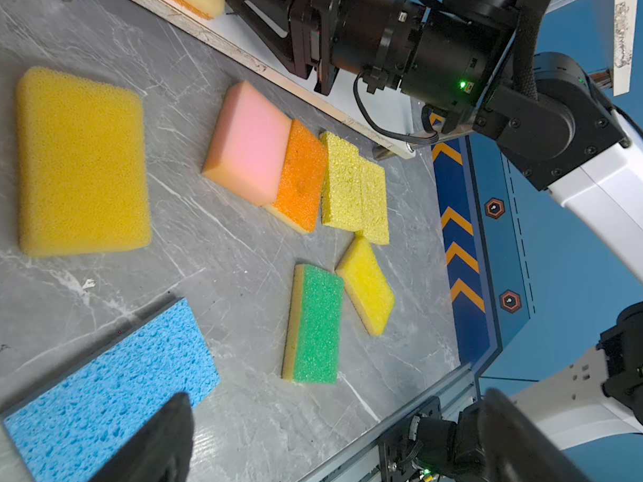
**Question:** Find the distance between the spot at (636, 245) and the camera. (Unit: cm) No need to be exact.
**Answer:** around 24 centimetres

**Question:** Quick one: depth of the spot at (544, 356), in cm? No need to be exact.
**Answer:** around 74 centimetres

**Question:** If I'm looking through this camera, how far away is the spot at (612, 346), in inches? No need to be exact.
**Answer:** around 13 inches

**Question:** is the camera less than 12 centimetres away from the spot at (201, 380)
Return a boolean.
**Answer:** false

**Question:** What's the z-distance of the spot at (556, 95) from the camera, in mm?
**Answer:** around 210 millimetres

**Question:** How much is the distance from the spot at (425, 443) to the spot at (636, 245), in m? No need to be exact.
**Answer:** around 0.41 metres

